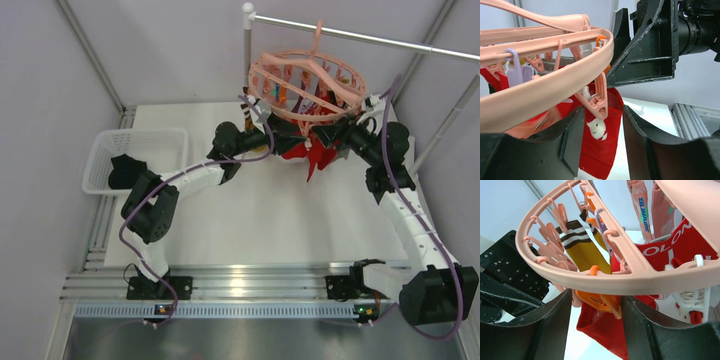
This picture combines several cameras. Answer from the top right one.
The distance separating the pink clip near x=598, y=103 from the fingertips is 0.8 cm.
